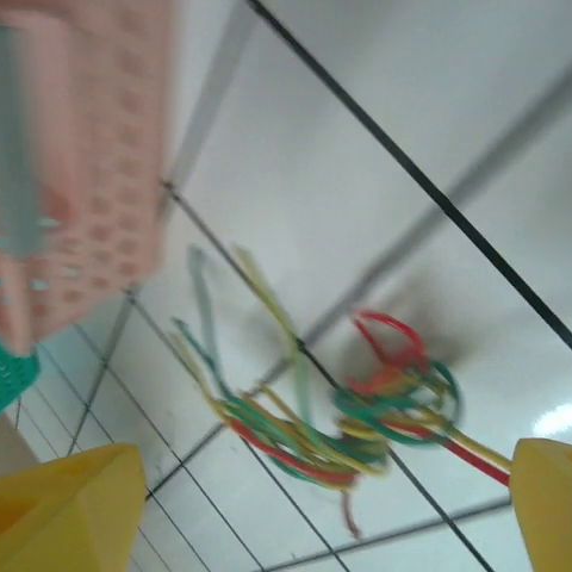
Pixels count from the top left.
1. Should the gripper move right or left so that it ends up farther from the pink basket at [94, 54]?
Right
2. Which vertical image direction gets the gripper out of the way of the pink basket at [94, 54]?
Down
